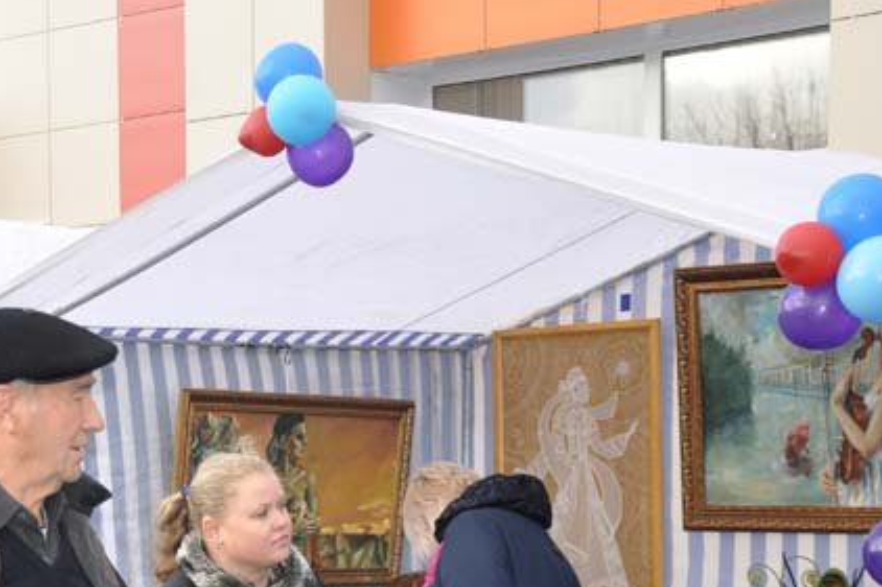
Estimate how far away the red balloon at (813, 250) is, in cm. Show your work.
Opposite edges: (773, 253), (844, 253)
Physical size ~ 14.2 cm
Apparent size = 844 - 773 = 71 px
Focal length ~ 2090 px
Distance = focal length * physical size / apparent size = 2090 * 14.2 / 71 = 418.0 cm
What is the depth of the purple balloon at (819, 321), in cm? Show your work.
Opposite edges: (776, 320), (859, 321)
Physical size ~ 16.9 cm
Apparent size = sqrt((859 - 776)**2 + (321 - 320)**2) = 83 px
Distance = focal length * physical size / apparent size = 2090 * 16.9 / 83 = 425.6 cm
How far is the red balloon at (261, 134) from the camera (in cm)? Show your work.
Opposite edges: (254, 107), (279, 154)
Physical size ~ 13.1 cm
Apparent size = sqrt((279 - 254)**2 + (154 - 107)**2) = 53 px
Distance = focal length * physical size / apparent size = 2090 * 13.1 / 53 = 516.6 cm
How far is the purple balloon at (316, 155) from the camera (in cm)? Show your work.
Opposite edges: (294, 174), (354, 143)
Physical size ~ 16.7 cm
Apparent size = sqrt((354 - 294)**2 + (174 - 143)**2) = 68 px
Distance = focal length * physical size / apparent size = 2090 * 16.7 / 68 = 513.3 cm
